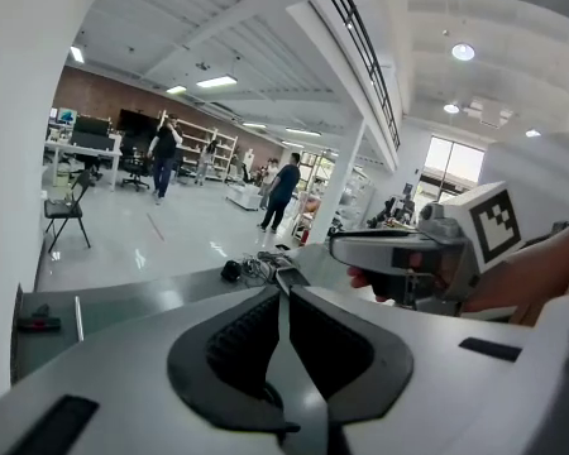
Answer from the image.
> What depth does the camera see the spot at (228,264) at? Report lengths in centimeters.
about 183.3 centimeters
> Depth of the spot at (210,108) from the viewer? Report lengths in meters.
about 4.710 meters
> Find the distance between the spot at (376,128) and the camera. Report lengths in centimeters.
about 340.2 centimeters
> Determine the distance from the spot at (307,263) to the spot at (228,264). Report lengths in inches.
about 45.9 inches
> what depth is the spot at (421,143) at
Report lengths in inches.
about 242.0 inches
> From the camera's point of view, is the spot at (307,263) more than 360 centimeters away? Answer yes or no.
no
